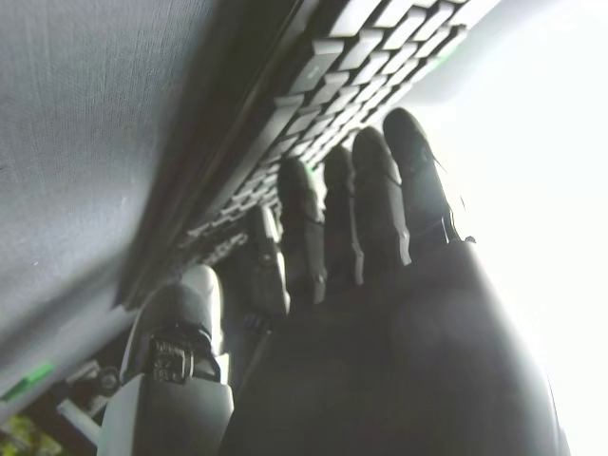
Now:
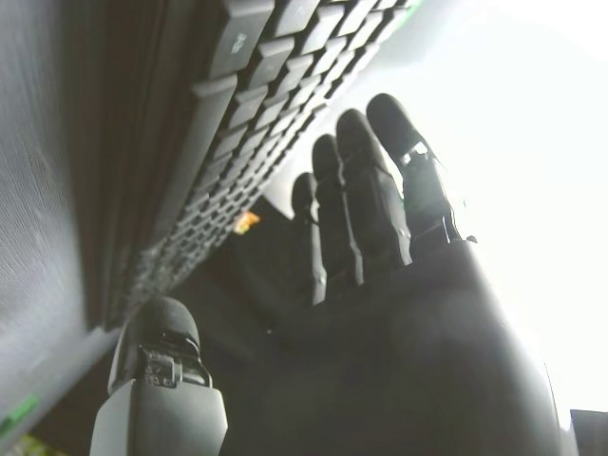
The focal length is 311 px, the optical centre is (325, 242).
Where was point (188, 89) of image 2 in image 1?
[271, 100]
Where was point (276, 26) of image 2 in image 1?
[341, 63]
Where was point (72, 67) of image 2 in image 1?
[198, 74]
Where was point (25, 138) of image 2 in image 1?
[152, 118]
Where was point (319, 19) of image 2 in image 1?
[370, 60]
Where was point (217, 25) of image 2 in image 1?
[304, 58]
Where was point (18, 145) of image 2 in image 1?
[146, 122]
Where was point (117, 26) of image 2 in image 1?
[235, 50]
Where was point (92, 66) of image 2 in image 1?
[209, 74]
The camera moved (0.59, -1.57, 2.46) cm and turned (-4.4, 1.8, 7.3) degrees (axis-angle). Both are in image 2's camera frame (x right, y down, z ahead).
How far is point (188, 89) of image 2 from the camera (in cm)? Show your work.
In image 1: (271, 100)
Lens distortion: small
With the camera's turn undone = (271, 100) rotated by (4.4, -1.8, -7.3) degrees = (239, 78)
Shift in x = 239 − 188 = 51 px
Pixels from centre = 239 − 325 = -86 px
Depth = (focal length × move right − pixels from centre × move ahead) / shift = (311 × 0.59 − (-86) × 2.46) / 51 = (183.49 − (-211.56)) / 51 = 395.05 / 51 = 7.7 cm
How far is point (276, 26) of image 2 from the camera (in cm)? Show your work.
In image 1: (341, 63)
Lens distortion: small
With the camera's turn undone = (341, 63) rotated by (4.4, -1.8, -7.3) degrees = (306, 30)
Shift in x = 306 − 276 = 30 px
Pixels from centre = 306 − 325 = -19 px
Depth = (focal length × move right − pixels from centre × move ahead) / shift = (311 × 0.59 − (-19) × 2.46) / 30 = (183.49 − (-46.74)) / 30 = 230.23 / 30 = 7.7 cm
